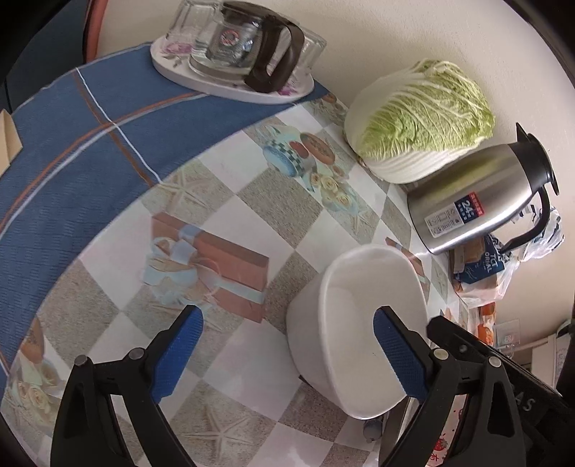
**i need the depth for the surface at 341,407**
3.5 inches

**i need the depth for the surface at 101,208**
4.5 inches

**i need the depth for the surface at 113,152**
5.1 inches

